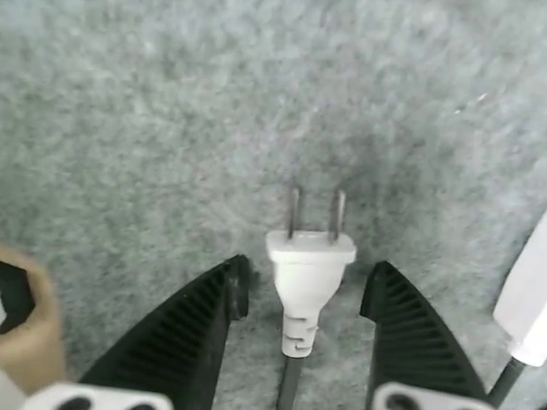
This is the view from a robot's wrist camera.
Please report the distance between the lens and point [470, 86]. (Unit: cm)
10.6

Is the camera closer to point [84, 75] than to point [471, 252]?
Yes

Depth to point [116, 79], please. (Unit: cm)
9.5

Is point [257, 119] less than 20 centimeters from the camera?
Yes

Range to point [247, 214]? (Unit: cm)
11.1

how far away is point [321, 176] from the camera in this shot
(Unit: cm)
11.0

